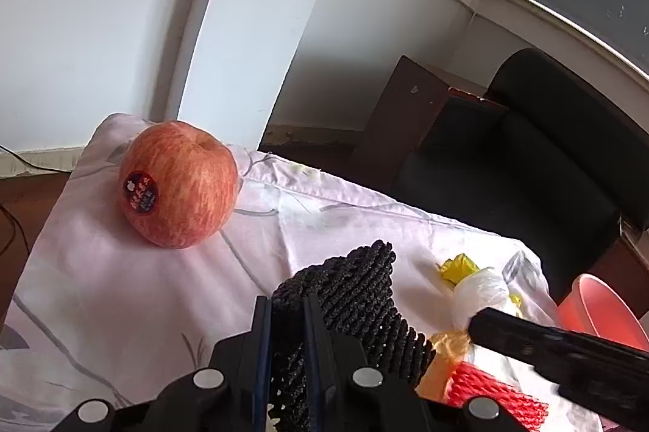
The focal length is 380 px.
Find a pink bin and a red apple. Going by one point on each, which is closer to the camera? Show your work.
Pink bin: at (604, 315), depth ≈ 40.3 cm
Red apple: at (177, 175), depth ≈ 20.9 cm
Depths: 20.9 < 40.3
Answer: red apple
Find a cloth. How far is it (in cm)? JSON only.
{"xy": [109, 315], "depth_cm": 18.9}
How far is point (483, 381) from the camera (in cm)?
22.7
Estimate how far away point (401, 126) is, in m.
0.97
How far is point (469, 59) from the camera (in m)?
1.51
